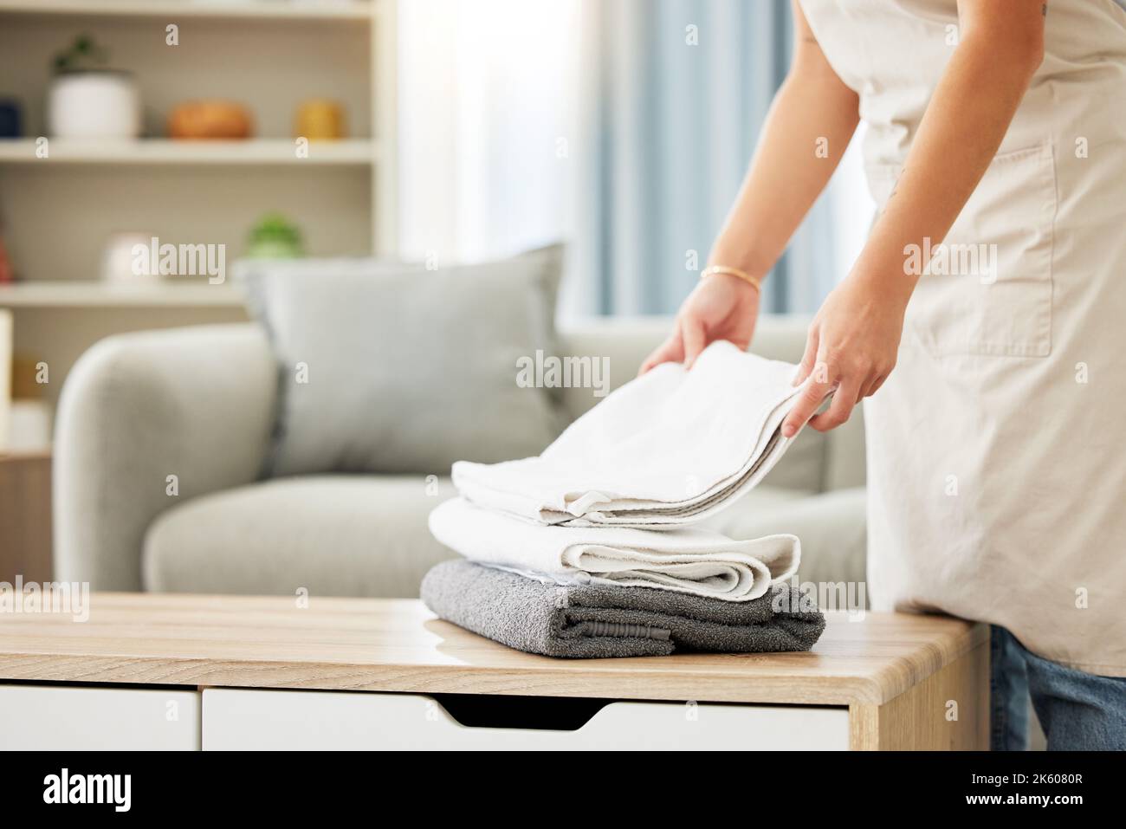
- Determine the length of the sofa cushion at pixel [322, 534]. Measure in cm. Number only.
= 76.9
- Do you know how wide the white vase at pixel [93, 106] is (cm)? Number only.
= 16.0
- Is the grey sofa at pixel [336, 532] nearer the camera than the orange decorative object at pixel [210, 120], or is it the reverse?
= grey sofa
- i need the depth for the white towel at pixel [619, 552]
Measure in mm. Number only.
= 1462
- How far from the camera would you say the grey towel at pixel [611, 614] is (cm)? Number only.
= 144.8
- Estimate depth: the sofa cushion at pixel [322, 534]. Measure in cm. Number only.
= 224.6
